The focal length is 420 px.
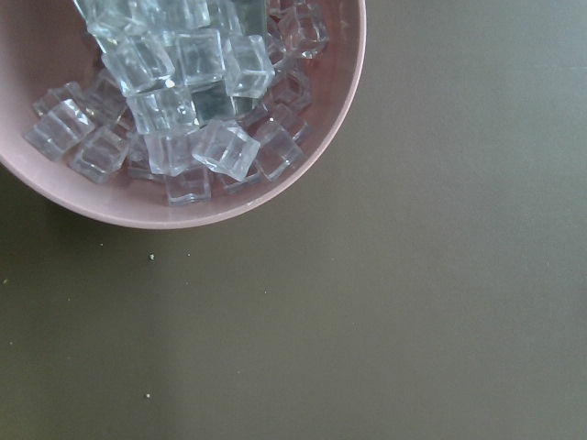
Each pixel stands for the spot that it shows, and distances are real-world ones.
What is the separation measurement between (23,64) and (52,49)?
26 mm

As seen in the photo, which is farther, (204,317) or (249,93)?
(204,317)

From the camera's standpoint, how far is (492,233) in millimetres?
326

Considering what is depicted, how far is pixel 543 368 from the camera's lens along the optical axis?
33.6 centimetres

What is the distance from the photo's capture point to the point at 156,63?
210 millimetres

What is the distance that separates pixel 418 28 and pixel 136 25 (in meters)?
0.204

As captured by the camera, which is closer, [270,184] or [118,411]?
[270,184]

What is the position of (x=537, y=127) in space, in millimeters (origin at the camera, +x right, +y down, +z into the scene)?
(187, -70, 326)

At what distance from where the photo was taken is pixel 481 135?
321 millimetres

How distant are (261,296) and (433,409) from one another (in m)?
0.161

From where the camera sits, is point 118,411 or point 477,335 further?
point 477,335

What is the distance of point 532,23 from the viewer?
1.056ft

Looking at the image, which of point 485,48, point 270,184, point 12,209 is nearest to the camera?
point 270,184

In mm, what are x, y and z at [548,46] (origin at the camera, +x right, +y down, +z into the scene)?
(195, -133, 324)

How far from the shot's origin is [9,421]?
11.50 inches

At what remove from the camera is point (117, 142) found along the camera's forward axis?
24.2cm

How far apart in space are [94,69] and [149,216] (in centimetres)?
12.4

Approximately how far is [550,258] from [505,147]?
9.6 cm

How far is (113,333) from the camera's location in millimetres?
298

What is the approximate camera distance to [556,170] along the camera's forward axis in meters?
0.330

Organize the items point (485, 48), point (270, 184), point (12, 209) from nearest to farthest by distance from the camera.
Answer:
point (270, 184) < point (12, 209) < point (485, 48)

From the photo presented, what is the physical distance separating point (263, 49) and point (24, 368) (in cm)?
26.7

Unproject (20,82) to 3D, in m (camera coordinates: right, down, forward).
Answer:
(-0.151, -0.075, 0.233)
